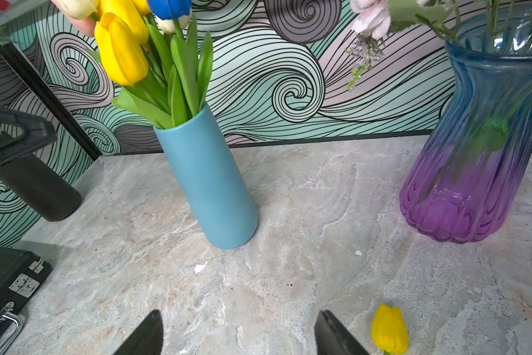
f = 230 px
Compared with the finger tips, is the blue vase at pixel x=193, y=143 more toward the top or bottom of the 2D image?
top
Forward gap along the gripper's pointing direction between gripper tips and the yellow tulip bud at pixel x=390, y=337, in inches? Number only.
4
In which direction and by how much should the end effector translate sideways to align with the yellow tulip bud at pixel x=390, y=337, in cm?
right 16
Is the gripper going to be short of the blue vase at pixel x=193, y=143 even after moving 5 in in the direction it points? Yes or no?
yes
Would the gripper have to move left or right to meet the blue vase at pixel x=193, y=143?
left
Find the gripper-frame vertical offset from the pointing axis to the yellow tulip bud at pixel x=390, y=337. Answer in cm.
down 15
